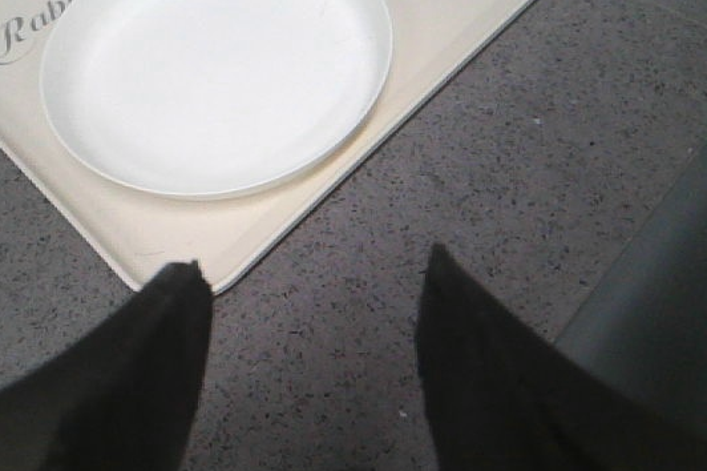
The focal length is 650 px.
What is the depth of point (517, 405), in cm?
8.1
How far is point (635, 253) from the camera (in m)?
0.28
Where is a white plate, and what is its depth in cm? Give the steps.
Position in the image: (223, 56)
Edge pixels: (43, 63), (388, 63)
Span in the image = 388 − 43 = 345 px
True span ≈ 18.1 cm
Distance from the camera = focal length × true span / span in the image = 650 × 18.1 / 345 = 34.1 cm
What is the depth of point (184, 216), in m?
0.31
